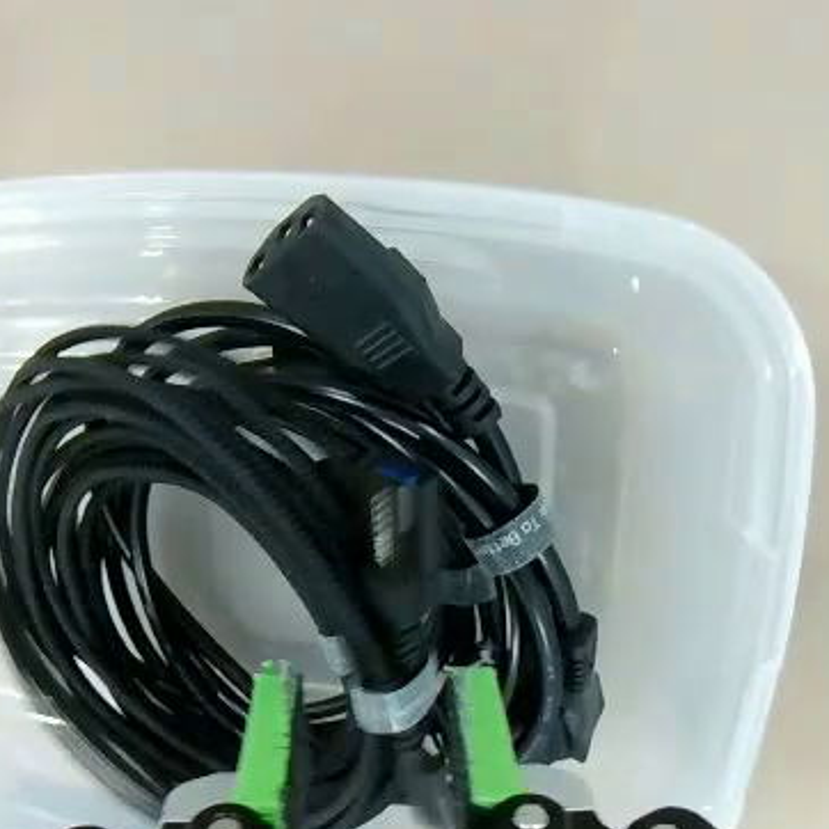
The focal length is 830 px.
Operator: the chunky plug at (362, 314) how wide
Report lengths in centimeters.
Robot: 2.3
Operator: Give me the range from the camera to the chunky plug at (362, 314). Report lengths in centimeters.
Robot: 15.3
